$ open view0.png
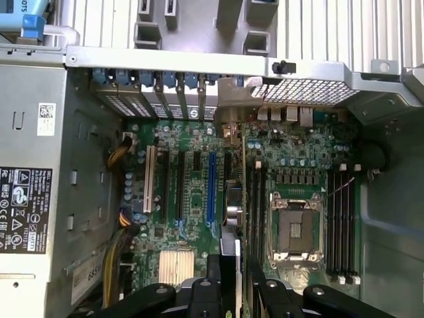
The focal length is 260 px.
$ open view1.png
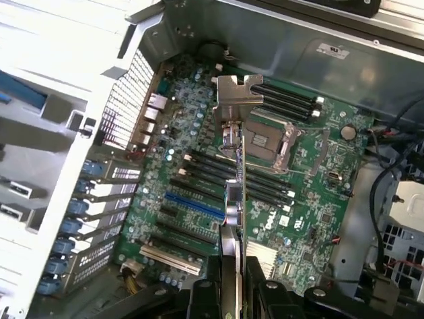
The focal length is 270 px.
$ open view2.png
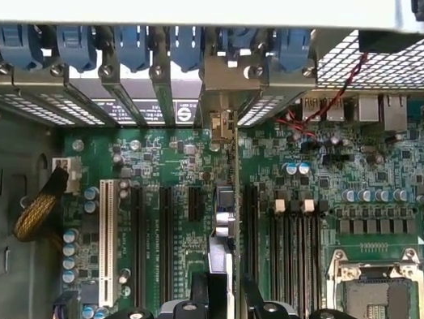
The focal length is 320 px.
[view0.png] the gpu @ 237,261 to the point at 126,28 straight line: 384 mm.
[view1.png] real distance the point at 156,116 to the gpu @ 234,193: 247 mm.
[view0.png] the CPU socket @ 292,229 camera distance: 349 mm.
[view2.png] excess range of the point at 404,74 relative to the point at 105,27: 67 mm.
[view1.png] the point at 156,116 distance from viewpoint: 359 mm.
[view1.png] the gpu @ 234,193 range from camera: 140 mm.
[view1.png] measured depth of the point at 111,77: 237 mm.
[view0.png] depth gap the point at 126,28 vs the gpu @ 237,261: 262 mm.
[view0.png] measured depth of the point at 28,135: 197 mm.
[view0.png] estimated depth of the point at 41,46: 201 mm.
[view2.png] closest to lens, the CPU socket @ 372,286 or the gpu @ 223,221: The gpu.
